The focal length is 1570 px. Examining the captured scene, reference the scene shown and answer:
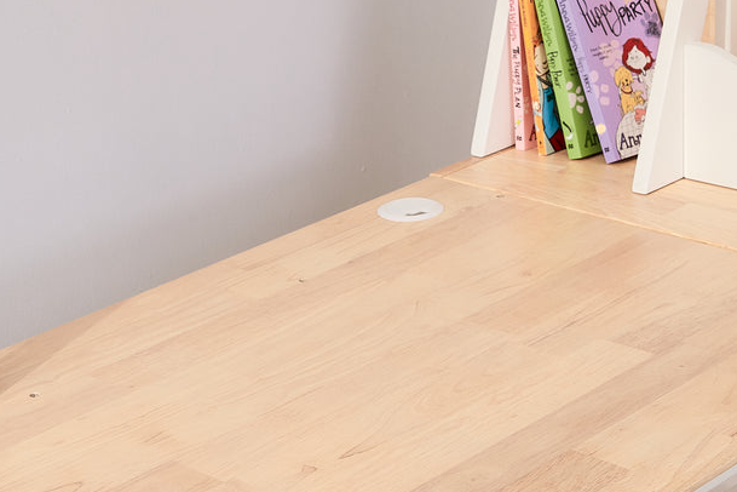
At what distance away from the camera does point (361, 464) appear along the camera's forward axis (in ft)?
4.32

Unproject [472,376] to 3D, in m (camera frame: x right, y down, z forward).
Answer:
(0.10, 0.12, 1.46)

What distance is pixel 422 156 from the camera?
259 centimetres

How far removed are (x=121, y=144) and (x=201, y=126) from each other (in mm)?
144

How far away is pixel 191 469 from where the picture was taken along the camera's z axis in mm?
1325

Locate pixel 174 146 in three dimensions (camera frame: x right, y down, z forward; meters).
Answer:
(-0.27, -0.14, 2.19)

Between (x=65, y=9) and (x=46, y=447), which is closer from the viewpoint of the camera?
(x=46, y=447)

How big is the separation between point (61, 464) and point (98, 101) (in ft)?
2.73

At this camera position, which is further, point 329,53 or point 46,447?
point 329,53

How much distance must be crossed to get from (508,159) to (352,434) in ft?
2.49

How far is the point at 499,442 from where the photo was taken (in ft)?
4.39

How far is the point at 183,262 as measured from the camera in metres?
2.25

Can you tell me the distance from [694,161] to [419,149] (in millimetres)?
727

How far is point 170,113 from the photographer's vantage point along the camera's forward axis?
217 centimetres

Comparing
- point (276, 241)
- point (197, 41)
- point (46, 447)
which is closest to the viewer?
point (46, 447)

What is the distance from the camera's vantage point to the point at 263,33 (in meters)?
2.27

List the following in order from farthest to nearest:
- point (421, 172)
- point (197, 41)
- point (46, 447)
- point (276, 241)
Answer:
point (421, 172), point (197, 41), point (276, 241), point (46, 447)

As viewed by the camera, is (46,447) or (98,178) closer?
(46,447)

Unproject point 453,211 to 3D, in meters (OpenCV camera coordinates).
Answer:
(0.10, -0.04, 1.89)

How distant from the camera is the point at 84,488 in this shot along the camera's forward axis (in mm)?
1305

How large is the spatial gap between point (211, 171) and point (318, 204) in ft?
0.79

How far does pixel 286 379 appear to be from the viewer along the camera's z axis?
148cm

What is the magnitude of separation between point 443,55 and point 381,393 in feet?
3.97
